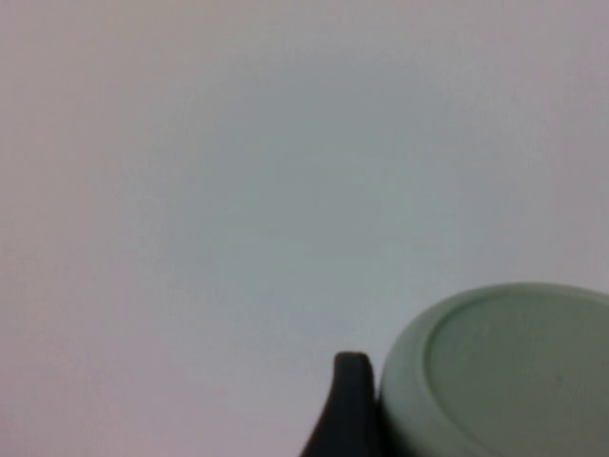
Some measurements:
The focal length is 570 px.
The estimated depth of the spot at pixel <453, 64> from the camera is 41.2cm.
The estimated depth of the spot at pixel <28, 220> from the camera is 44.4cm.
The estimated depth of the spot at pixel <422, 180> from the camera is 42.3cm.
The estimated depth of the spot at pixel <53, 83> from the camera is 42.8cm.
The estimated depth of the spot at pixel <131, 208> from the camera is 43.8cm.
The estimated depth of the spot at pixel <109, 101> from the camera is 42.7cm.
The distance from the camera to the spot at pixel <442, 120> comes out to 41.8cm.
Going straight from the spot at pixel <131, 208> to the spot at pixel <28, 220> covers 8.1cm.
